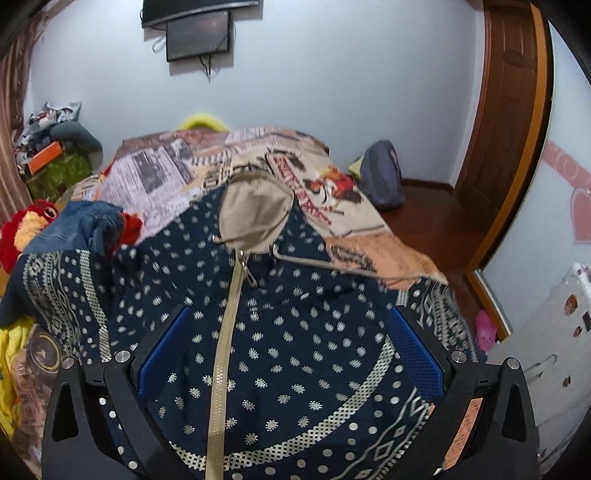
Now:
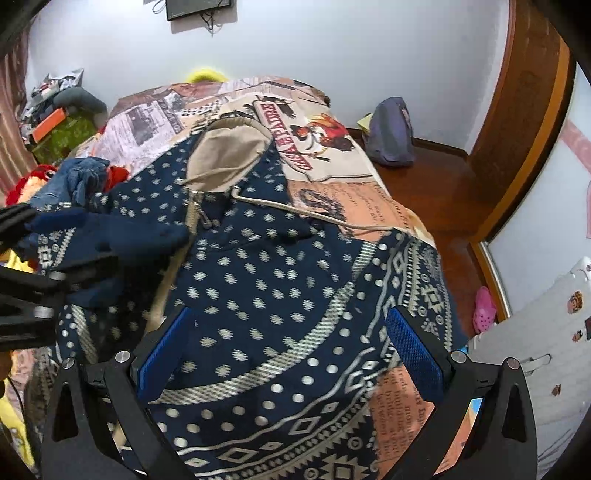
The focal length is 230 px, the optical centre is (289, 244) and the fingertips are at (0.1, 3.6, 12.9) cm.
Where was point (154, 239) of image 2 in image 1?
[201, 300]
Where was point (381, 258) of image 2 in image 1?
[417, 303]
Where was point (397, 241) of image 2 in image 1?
[426, 287]
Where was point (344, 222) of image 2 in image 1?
[376, 275]
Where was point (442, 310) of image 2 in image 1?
[465, 337]
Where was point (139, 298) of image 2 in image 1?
[196, 363]
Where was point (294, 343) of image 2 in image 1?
[358, 385]
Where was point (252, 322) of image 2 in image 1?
[317, 374]
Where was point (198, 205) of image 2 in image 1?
[245, 266]
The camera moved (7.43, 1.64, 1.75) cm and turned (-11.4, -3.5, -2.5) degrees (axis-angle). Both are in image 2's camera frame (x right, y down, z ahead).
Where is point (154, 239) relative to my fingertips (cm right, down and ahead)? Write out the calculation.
Match in image 1: (201, 300)
Lens distortion: too large to triangulate
Depth ≈ 21.9 cm
Right of the camera ≈ -14.6 cm
Down from the camera ≈ -0.5 cm
Offset = (right, down, depth) - fingertips = (-14.6, -0.5, 21.9) - (0.1, 3.6, 12.9) = (-14.7, -4.1, 9.0) cm
Between the fingers? no
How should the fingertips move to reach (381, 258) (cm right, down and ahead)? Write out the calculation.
Match in image 1: (417, 303)
Lens distortion: too large to triangulate
Depth ≈ 24.2 cm
Right of the camera ≈ 10.4 cm
Down from the camera ≈ 1.5 cm
Offset = (right, down, depth) - fingertips = (10.4, 1.5, 24.2) - (0.1, 3.6, 12.9) = (10.3, -2.1, 11.3) cm
Between the fingers? no
